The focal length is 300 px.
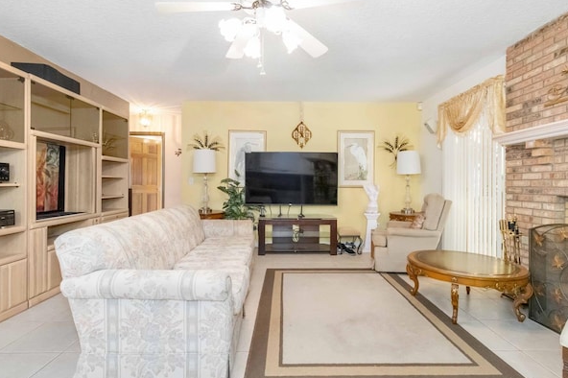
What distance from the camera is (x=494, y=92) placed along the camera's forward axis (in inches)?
129

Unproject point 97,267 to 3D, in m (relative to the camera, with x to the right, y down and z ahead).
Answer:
(-1.03, 0.43, 1.66)

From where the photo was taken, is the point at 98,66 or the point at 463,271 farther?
the point at 98,66

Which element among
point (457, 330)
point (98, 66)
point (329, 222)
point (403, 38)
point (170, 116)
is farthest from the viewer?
point (170, 116)

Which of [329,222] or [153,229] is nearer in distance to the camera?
[153,229]

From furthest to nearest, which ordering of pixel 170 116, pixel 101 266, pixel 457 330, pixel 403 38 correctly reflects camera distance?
1. pixel 170 116
2. pixel 403 38
3. pixel 457 330
4. pixel 101 266

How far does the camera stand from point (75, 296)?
1.58 meters

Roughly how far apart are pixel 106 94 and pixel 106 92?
0.04m

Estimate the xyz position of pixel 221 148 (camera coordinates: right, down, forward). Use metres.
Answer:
(-1.07, -0.69, 5.17)

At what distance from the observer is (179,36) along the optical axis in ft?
9.22

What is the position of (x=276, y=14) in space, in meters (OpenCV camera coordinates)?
(-0.04, -1.01, 1.76)

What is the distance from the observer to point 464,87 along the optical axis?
3957mm

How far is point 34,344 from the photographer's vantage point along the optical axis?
2071 mm

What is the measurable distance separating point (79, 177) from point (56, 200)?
395mm

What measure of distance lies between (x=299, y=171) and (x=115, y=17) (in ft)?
10.3

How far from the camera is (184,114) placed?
16.9 ft

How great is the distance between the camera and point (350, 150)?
5.21 meters

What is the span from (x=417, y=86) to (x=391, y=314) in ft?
10.5

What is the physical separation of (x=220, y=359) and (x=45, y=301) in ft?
7.43

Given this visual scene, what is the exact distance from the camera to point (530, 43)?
2.81m

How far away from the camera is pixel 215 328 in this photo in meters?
1.59

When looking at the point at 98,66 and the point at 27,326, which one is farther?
the point at 98,66

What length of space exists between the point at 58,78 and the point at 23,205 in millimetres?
1327
